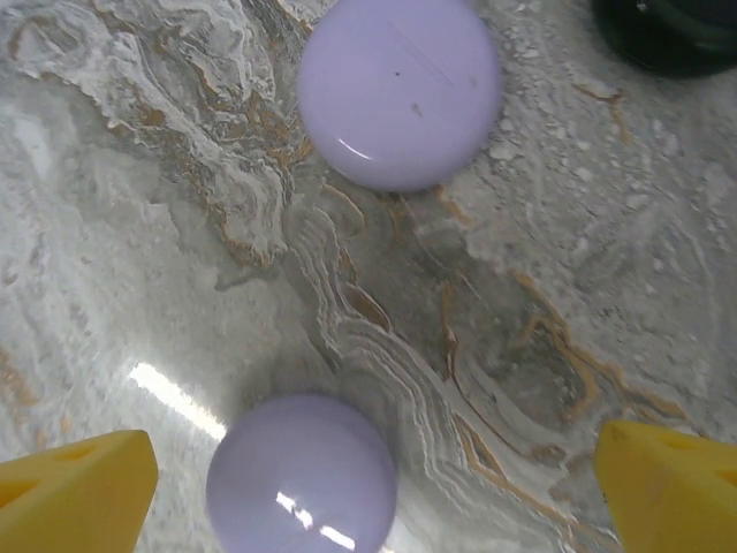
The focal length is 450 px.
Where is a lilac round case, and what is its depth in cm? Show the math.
Location: (303, 475)
Endpoints: (209, 474), (395, 474)
Size in the image = 395 − 209 = 186 px
True size ≈ 4.8 cm
Distance = focal length × true size ÷ size in the image = 450 × 4.8 ÷ 186 = 11.6 cm
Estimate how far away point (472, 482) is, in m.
0.126
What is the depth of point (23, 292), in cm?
13.1
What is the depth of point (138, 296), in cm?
12.9
